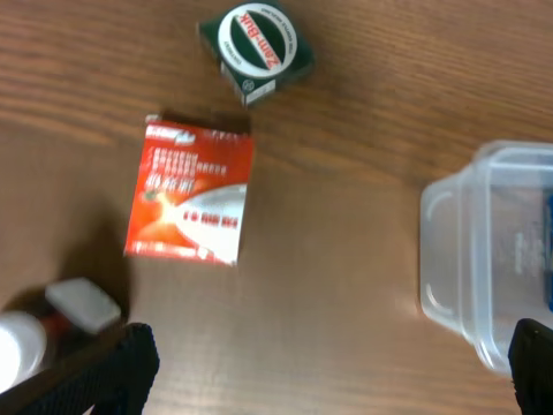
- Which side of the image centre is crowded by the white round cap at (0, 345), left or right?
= left
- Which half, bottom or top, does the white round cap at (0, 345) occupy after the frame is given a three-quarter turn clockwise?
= bottom
